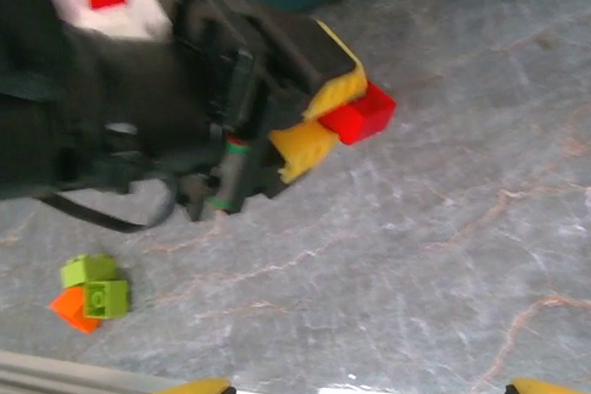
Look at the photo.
Please say whether the green lego @ (106, 298) is too wide for gripper fingers that open to 0.09 m.
1. No
2. Yes
Answer: 1. No
Identify the direction, left or right, in which the orange lego @ (67, 304) must move to be horizontally centred in the picture.
1. right
2. left
Answer: 1. right
If we moved the green lego @ (106, 298) instead of the camera, which way sideways would it need to go to be horizontally centred in the photo?
1. left
2. right
Answer: 2. right
